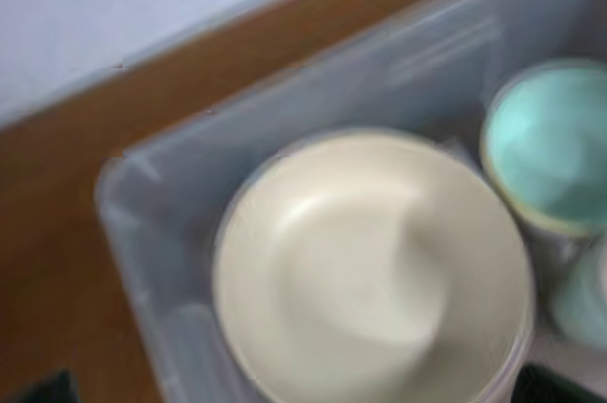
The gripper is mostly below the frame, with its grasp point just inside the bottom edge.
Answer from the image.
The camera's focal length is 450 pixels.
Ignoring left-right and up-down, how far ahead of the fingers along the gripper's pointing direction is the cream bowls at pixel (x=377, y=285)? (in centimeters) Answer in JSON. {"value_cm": 21.6}
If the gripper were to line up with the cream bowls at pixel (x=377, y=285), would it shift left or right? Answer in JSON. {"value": "right"}
